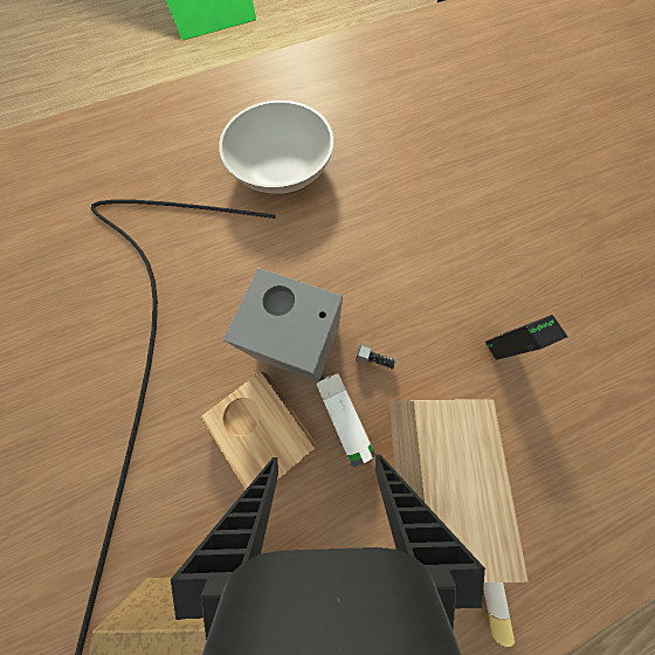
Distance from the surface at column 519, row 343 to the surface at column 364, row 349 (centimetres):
12
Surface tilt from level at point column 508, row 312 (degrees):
0
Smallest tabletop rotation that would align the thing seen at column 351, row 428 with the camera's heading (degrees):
23
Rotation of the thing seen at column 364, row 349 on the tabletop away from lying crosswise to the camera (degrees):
20
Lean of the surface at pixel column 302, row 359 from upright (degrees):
90
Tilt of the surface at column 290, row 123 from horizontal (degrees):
48
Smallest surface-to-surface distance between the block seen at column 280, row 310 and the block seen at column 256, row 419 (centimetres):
1
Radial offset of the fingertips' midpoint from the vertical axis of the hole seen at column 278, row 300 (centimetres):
11
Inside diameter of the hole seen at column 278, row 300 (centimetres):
2
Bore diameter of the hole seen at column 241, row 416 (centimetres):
3
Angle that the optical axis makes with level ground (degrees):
74
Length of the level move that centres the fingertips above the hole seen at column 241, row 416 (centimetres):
7
